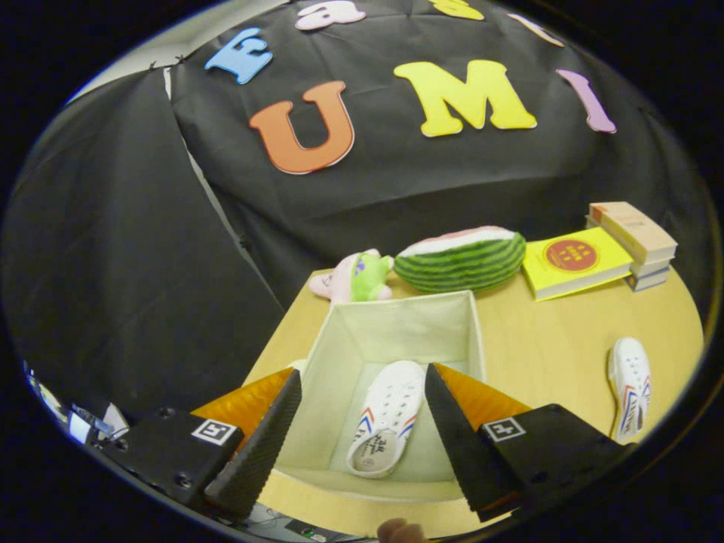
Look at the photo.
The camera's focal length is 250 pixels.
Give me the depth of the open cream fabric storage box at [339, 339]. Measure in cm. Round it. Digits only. 35
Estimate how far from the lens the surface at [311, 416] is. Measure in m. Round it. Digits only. 0.26
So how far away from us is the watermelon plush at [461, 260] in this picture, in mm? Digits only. 464
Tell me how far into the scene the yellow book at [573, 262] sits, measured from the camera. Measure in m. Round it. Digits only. 0.41
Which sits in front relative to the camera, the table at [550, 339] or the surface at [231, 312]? table at [550, 339]
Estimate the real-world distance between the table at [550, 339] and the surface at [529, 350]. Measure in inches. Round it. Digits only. 2
